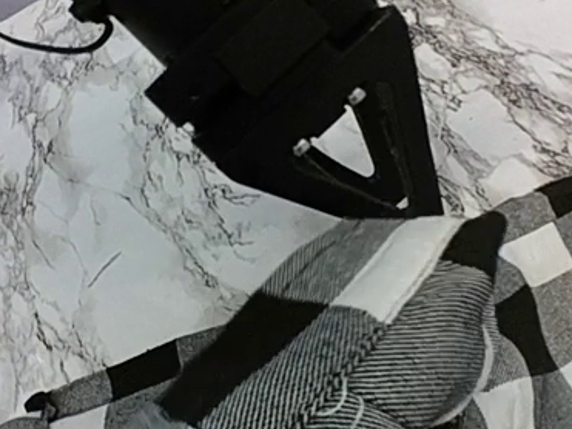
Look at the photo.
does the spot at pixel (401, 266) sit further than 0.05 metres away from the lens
Yes.
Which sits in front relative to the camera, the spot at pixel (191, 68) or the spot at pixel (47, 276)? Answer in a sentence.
Of the spot at pixel (47, 276) and the spot at pixel (191, 68), the one nearer the lens is the spot at pixel (191, 68).
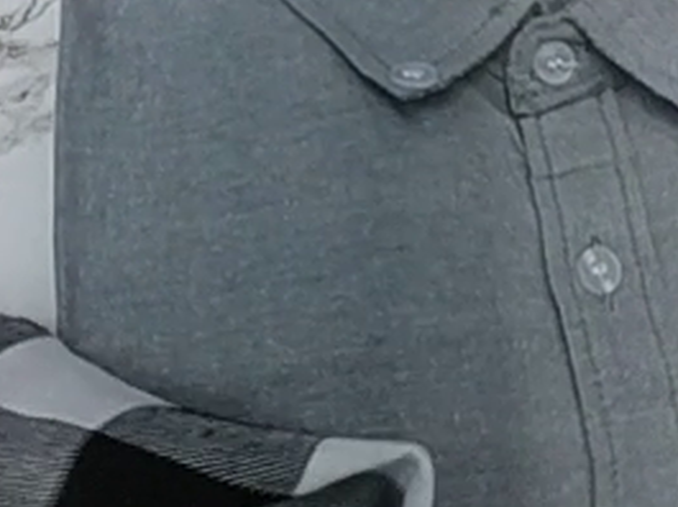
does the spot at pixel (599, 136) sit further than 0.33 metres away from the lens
No.
